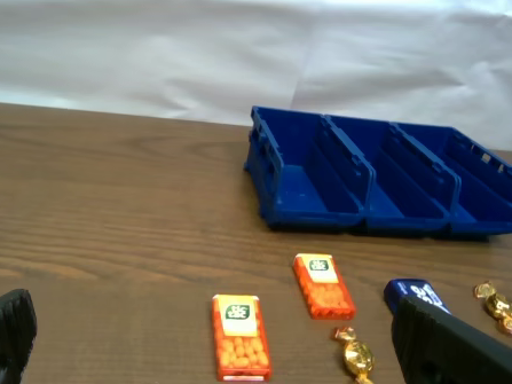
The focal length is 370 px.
side offset from the fingertips to the blue tray seen at (360, 173): 14.3 cm right
side offset from the fingertips to the orange box seen at (243, 354): 1.9 cm right
side offset from the fingertips to the gold candy seen at (357, 354): 10.5 cm right
side offset from the fingertips to the blue box seen at (403, 287): 16.2 cm right
the blue box seen at (403, 287) forward offset from the fingertips along the gripper's pointing direction: 18.7 cm
the gold candy seen at (357, 354) forward offset from the fingertips along the gripper's pointing direction: 12.2 cm
forward distance from fingertips along the gripper's pointing direction to the orange box seen at (243, 354): 10.7 cm
